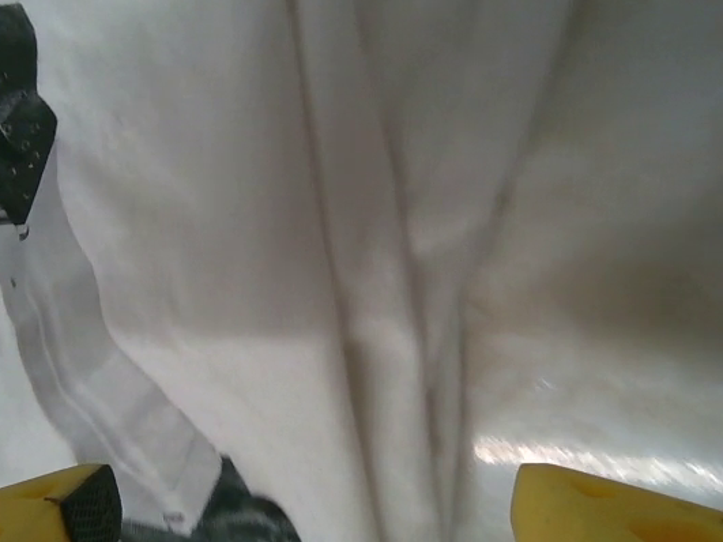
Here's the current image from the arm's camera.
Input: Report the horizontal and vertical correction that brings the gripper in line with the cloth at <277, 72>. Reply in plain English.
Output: Slide 0.8 cm left and 6.4 cm up.
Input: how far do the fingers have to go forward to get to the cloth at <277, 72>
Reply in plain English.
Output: The cloth at <277, 72> is 6.4 cm ahead.
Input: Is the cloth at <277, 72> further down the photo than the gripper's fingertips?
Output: No.
